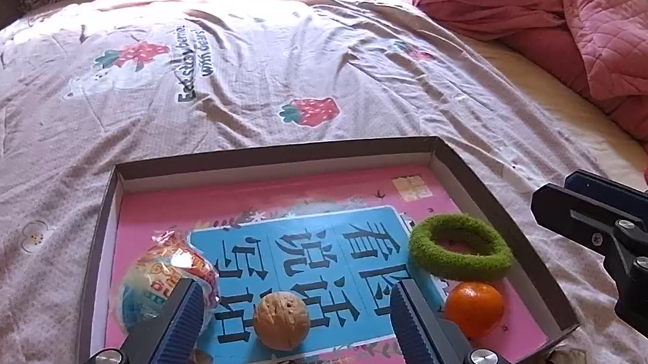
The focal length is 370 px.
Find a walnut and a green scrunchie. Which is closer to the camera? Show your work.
Walnut: at (281, 317), depth ≈ 19.2 cm
Green scrunchie: at (493, 258), depth ≈ 22.3 cm
Comparison: 19.2 < 22.3
Closer: walnut
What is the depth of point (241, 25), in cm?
59.7
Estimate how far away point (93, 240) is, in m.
0.220
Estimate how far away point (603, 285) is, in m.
0.242
